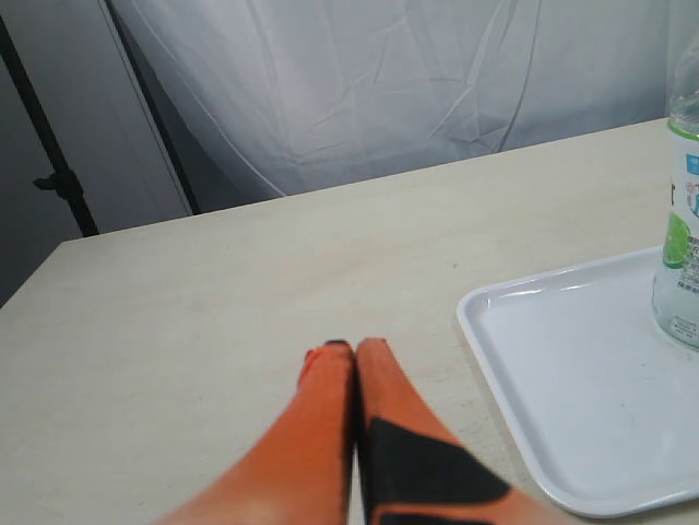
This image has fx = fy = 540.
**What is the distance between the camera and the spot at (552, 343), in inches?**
15.5 in, roughly.

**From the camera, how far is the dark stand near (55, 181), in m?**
It's roughly 0.765 m from the lens.

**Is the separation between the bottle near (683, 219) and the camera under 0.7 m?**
yes

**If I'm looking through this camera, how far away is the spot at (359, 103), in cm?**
Roughly 75.8 cm.

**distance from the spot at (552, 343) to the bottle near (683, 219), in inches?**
About 4.8 in.

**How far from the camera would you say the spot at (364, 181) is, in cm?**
Maybe 80.1 cm.

